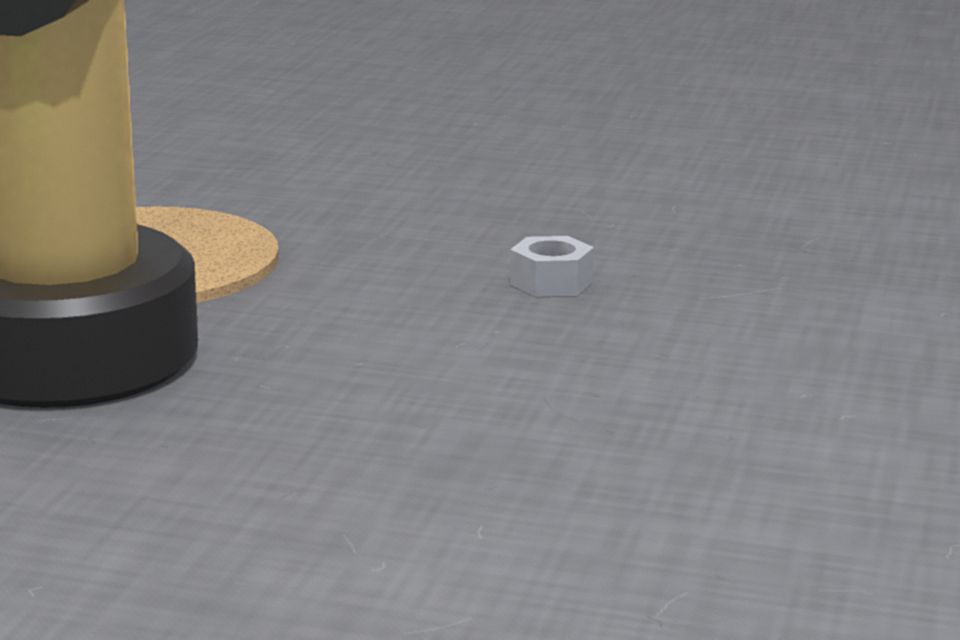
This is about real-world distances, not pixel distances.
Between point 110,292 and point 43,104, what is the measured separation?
2.35 inches

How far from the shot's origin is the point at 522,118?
0.93 meters

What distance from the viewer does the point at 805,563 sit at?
0.54 metres

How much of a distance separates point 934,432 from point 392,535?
174mm

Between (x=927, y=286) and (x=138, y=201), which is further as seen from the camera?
(x=138, y=201)

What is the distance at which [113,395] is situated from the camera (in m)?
0.63

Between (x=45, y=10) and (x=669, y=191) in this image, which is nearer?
(x=45, y=10)

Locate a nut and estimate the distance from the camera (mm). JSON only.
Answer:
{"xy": [551, 266], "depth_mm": 716}

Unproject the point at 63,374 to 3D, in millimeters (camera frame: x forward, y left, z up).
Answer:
(621, 126, -16)

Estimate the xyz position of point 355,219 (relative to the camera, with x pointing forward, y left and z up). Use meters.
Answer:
(0.797, 0.048, 0.039)

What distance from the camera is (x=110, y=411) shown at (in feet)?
2.06

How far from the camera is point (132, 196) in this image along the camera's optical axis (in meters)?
0.64

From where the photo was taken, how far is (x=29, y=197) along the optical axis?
619mm

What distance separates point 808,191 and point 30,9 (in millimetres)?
363

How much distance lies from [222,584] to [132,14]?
64.4cm

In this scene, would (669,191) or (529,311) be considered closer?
(529,311)

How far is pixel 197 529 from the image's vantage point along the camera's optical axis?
0.56 m

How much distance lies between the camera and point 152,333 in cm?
63.2
